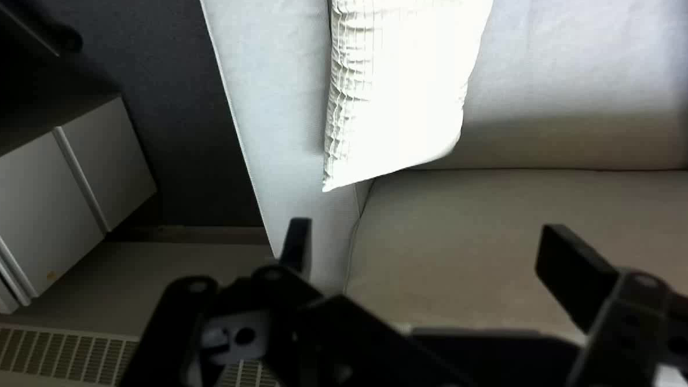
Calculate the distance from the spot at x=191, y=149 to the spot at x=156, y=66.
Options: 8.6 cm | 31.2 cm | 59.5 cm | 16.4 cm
31.2 cm
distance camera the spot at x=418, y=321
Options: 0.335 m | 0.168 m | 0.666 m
0.666 m
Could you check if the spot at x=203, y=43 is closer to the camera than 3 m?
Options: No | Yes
Yes
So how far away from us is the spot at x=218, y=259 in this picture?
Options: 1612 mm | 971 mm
1612 mm
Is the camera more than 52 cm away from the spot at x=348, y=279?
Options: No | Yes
Yes
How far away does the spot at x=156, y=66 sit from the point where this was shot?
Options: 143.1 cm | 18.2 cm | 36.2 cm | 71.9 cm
143.1 cm
